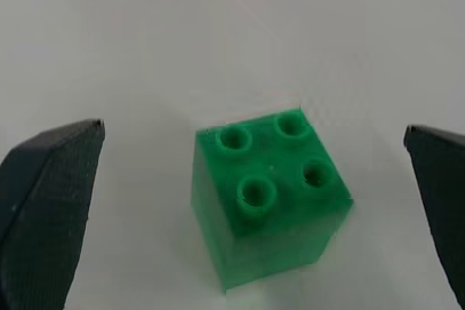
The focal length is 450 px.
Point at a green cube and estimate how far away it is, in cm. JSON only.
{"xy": [270, 198], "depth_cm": 10.2}
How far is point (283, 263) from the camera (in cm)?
12.1
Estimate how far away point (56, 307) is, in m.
0.073
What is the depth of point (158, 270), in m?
0.122
